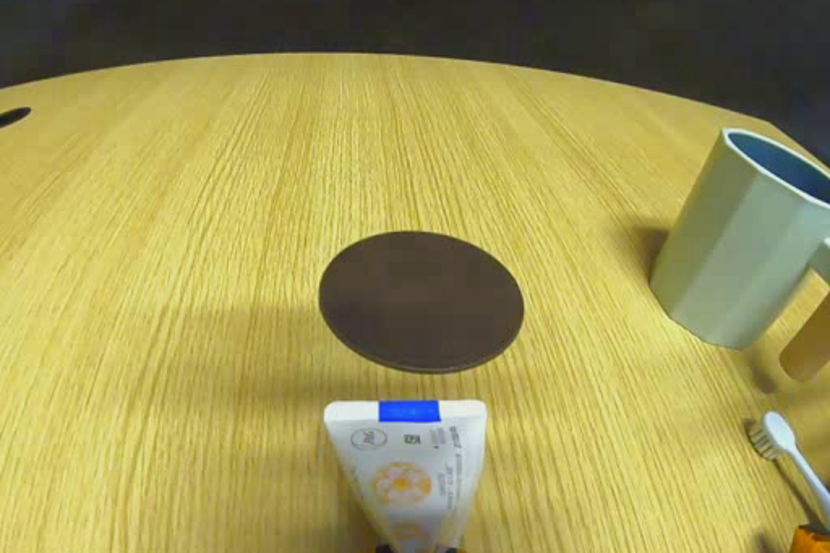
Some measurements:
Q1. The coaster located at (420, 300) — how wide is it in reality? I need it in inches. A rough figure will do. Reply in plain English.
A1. The coaster located at (420, 300) is approximately 4 inches in width.

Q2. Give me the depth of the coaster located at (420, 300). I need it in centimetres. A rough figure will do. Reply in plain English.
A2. The coaster located at (420, 300) appears at a camera distance of 22 centimetres.

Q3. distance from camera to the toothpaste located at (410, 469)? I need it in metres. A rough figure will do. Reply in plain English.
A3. From where the picture was taken, the toothpaste located at (410, 469) is about 0.13 metres away.

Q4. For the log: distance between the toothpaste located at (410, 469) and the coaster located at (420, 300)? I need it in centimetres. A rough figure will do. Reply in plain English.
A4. The direct distance between the toothpaste located at (410, 469) and the coaster located at (420, 300) works out to 11 centimetres.

